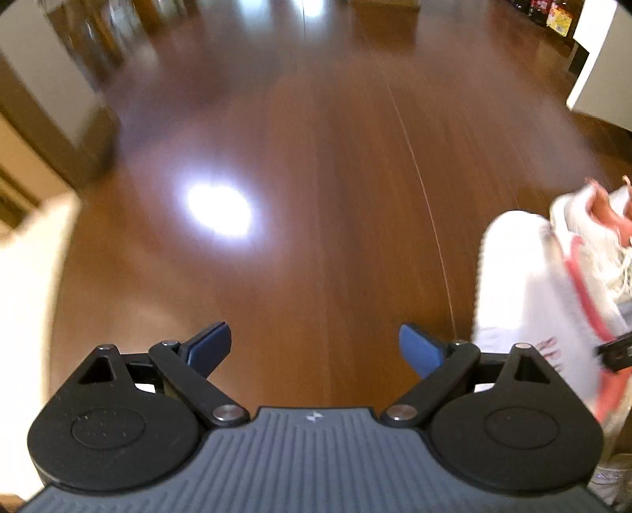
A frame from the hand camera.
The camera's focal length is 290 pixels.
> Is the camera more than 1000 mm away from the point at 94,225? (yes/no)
No
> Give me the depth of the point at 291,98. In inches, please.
Approximately 18.9 in
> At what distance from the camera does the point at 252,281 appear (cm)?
Approximately 34.7 cm
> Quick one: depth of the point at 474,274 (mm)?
Approximately 315 mm
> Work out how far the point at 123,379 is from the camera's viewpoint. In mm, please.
Approximately 65 mm
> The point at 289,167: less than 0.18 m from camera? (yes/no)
No
